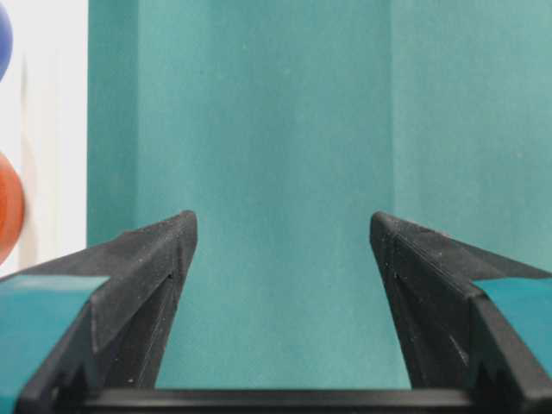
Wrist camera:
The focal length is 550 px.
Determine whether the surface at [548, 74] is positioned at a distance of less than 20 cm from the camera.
no
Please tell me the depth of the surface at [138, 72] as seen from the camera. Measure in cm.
Roughly 25.3 cm.
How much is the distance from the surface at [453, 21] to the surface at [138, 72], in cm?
My estimate is 15.3 cm.
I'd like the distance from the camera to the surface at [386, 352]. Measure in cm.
I'd estimate 25.0 cm.
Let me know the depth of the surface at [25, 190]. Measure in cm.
The surface at [25, 190] sits about 24.3 cm away.
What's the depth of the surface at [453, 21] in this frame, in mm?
Its depth is about 266 mm.
